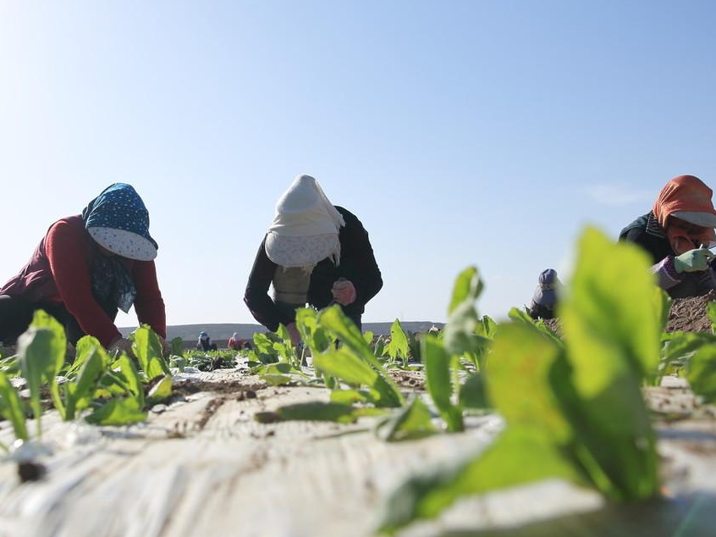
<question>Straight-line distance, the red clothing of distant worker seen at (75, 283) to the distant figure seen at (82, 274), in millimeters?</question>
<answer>Best guess: 40 millimeters.</answer>
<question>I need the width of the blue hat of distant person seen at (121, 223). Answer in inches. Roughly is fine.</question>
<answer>About 11 inches across.</answer>
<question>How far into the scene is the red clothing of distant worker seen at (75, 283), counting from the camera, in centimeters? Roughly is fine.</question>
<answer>Looks like 252 centimeters.</answer>
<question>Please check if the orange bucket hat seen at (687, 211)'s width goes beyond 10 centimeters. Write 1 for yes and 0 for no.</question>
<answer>1</answer>
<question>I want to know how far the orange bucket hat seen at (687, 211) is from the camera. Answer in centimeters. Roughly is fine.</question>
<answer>It's roughly 269 centimeters from the lens.</answer>
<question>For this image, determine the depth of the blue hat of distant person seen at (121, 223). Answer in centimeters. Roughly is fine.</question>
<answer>I'd estimate 264 centimeters.</answer>
